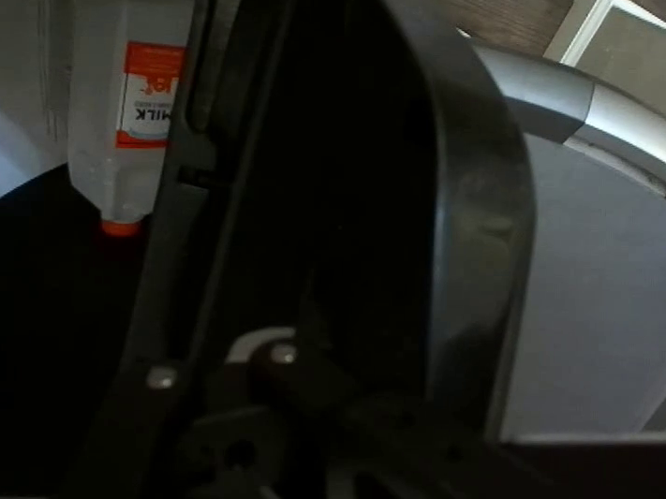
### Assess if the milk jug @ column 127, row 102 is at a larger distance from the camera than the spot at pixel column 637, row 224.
Yes

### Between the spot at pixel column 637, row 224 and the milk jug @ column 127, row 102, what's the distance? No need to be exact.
~50 centimetres

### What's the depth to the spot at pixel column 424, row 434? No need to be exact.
~9 centimetres

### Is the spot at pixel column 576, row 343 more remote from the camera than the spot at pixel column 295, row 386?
Yes

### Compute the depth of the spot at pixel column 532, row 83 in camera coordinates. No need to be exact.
~32 centimetres

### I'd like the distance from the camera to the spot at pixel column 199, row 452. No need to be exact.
~11 centimetres

